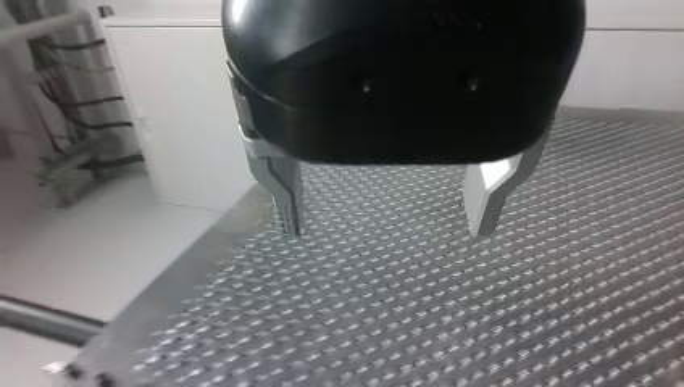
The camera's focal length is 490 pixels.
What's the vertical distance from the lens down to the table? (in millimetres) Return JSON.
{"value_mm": 287}
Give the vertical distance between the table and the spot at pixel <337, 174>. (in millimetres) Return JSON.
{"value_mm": 0}
